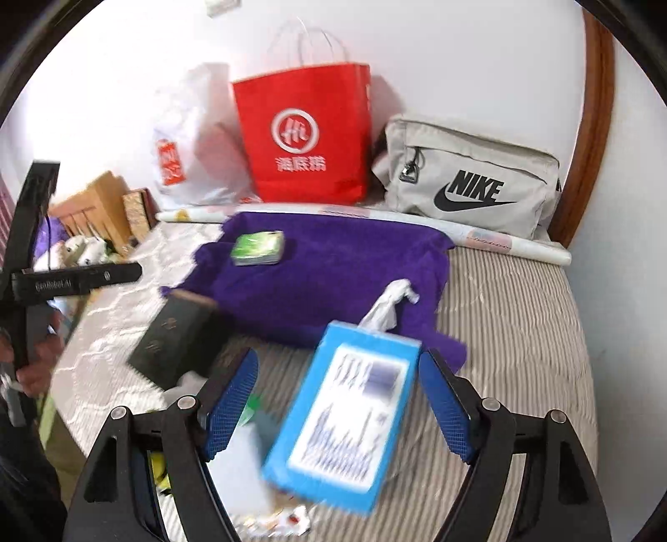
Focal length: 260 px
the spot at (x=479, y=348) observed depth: 27.3 cm.
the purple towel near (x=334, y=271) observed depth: 36.5 cm.
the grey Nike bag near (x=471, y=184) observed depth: 34.9 cm.
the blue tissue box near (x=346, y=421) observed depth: 17.8 cm.
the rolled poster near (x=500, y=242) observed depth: 35.7 cm.
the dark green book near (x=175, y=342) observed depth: 22.8 cm.
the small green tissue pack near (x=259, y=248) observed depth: 37.5 cm.
